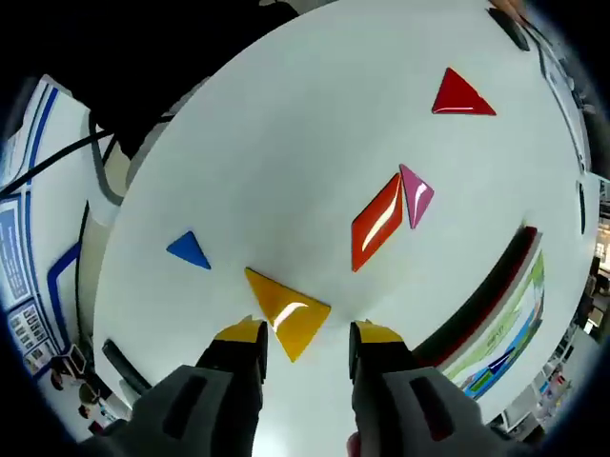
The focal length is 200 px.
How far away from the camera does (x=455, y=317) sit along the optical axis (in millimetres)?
122

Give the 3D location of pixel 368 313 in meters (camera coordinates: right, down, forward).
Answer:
(0.041, 0.057, 0.125)

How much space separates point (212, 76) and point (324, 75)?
81mm

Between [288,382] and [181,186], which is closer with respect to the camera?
[181,186]

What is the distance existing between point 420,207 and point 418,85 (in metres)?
0.089

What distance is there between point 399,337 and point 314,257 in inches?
2.64

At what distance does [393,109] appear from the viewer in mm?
103

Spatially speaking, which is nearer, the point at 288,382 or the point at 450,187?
the point at 450,187

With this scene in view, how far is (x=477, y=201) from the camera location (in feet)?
0.358

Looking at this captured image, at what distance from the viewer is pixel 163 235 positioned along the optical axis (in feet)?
0.397

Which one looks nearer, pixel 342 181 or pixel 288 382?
pixel 342 181

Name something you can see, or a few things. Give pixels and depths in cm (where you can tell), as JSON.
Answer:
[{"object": "colourful pattern sheet", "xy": [505, 333]}, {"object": "white table", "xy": [286, 124], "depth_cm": 10.8}, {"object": "pink triangle", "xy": [416, 195], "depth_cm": 11.1}, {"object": "red parallelogram", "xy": [376, 224], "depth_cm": 11.5}, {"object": "black cable", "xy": [80, 144]}, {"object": "yellow triangle", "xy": [286, 314], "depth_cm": 12.6}]

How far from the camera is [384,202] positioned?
4.42 inches

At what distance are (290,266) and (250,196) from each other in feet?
0.159

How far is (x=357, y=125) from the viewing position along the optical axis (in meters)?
0.106

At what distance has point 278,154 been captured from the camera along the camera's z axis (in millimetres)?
111

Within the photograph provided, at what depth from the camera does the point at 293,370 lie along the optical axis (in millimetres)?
135

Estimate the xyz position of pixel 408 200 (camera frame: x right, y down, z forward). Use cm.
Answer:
(6.2, -1.8, 11.2)
